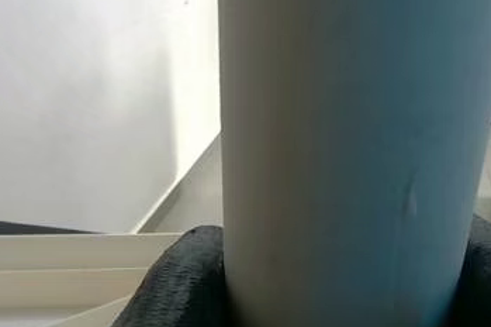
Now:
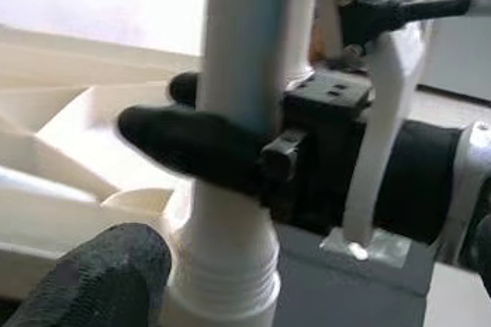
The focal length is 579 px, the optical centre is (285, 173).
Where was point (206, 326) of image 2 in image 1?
out of view
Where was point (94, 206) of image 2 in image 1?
out of view
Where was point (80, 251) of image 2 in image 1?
on the gripper
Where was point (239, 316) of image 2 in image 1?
out of view
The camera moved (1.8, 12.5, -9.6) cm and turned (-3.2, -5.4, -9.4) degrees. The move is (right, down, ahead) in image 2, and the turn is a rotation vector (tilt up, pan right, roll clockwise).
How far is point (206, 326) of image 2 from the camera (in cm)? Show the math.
Same point in image 1: out of view, so can't triangulate
Estimated depth ≈ 28.5 cm
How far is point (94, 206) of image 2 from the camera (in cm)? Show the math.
Same point in image 1: out of view, so can't triangulate
Estimated depth ≈ 31.0 cm
